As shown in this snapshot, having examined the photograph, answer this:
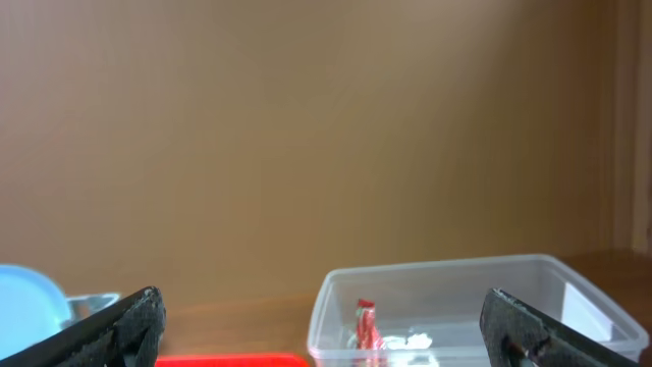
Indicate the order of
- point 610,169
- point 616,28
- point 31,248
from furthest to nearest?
1. point 31,248
2. point 610,169
3. point 616,28

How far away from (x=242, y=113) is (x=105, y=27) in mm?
278

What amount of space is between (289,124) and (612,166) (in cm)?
58.7

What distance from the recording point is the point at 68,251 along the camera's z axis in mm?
661

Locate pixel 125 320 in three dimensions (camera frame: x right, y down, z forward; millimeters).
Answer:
(-46, 32, 76)

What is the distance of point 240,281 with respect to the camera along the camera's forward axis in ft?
2.17

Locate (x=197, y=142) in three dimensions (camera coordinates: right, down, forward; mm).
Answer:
(-231, -75, 607)

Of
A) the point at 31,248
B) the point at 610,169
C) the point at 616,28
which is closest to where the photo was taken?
the point at 616,28

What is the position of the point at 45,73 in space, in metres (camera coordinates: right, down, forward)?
(-0.501, -0.196, 0.591)

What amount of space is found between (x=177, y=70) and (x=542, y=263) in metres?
0.65

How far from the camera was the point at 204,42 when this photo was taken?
571 mm

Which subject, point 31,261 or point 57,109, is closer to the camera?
point 57,109

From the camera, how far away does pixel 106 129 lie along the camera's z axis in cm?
60.7

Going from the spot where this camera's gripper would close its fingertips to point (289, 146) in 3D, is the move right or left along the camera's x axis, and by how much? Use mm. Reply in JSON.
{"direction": "left", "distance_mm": 60}

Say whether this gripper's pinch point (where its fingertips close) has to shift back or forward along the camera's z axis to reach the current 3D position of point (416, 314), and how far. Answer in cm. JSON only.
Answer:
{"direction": "forward", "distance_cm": 39.7}

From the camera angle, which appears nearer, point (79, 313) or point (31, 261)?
point (79, 313)

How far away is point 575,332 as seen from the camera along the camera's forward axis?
0.221 feet

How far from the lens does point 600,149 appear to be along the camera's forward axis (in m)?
0.58

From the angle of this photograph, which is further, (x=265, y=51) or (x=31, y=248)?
(x=31, y=248)

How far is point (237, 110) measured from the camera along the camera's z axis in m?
0.59

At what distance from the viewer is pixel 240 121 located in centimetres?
59.9

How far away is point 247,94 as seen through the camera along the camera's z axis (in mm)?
589

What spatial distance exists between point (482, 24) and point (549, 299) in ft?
1.45

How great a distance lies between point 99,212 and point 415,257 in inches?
24.50

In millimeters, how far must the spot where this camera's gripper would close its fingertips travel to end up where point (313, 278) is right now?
583

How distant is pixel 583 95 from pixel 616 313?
408 millimetres

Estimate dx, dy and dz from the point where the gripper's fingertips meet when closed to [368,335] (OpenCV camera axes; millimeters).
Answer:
(57, 157, 318)
